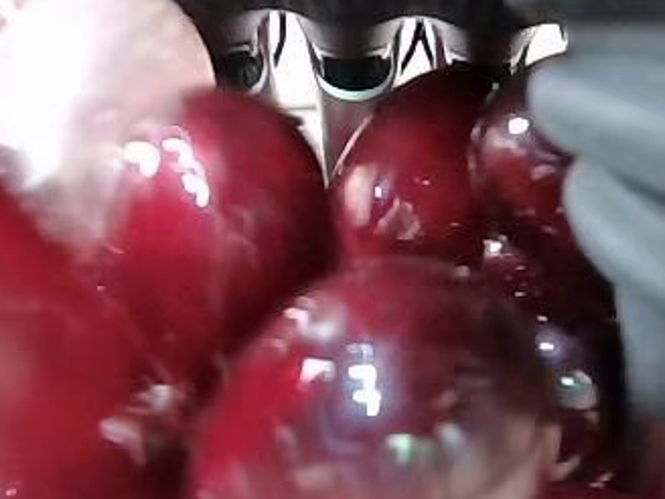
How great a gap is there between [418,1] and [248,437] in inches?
2.22

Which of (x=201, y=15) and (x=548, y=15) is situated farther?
(x=201, y=15)

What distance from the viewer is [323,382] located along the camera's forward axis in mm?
67

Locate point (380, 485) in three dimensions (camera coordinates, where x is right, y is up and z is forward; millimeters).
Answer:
(5, -25, 64)

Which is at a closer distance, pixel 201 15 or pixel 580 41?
pixel 580 41

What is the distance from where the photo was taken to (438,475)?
0.06m

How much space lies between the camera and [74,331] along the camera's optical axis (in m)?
0.08

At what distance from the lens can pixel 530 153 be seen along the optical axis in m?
0.08

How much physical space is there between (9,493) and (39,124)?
0.150 ft

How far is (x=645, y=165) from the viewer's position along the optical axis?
5.4 centimetres

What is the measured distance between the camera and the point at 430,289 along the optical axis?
2.75 inches

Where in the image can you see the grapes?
(343, 441)

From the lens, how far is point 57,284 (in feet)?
0.28

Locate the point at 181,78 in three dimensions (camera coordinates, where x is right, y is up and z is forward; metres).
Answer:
(-0.020, 0.022, 0.094)

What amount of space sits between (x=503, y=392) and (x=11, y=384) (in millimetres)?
57

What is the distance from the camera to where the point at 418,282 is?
7.1 cm

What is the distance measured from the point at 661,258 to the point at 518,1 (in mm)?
27
